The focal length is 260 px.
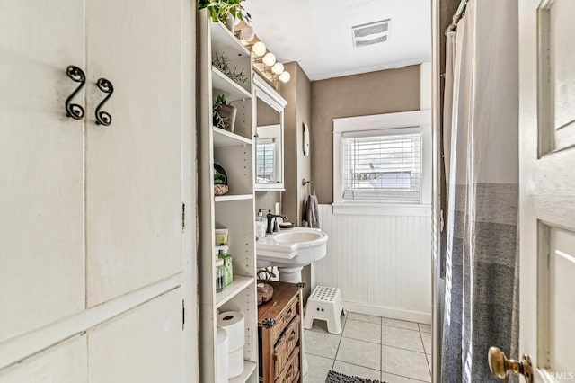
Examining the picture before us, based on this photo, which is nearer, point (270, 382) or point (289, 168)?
point (270, 382)

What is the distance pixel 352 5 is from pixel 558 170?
5.34 feet

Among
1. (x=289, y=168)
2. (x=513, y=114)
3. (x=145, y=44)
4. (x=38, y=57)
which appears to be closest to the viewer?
(x=38, y=57)

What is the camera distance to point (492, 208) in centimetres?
81

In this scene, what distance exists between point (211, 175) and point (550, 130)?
83cm

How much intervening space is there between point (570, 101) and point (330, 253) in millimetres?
2340

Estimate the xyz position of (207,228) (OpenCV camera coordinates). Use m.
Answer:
(-0.27, 0.12, 0.85)

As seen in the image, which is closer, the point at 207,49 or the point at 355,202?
the point at 207,49

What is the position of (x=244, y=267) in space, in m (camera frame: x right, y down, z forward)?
(-0.19, 0.34, 1.17)

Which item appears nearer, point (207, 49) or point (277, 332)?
point (207, 49)

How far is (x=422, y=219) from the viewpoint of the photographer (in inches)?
91.8

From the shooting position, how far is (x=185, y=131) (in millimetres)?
776

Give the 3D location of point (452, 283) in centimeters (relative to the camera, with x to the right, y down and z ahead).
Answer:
(64, 36, 101)

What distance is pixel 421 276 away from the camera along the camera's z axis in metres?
2.33

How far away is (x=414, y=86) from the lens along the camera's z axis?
2.39m

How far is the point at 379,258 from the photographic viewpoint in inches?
97.1

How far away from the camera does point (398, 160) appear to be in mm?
2477

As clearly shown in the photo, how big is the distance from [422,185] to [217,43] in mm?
2100

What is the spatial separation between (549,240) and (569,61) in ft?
1.01

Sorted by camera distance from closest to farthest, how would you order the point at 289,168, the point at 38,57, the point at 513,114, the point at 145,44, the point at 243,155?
the point at 38,57
the point at 145,44
the point at 513,114
the point at 243,155
the point at 289,168

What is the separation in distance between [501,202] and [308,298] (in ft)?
6.18

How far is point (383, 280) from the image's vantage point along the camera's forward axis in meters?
2.46

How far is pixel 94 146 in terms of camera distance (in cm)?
50
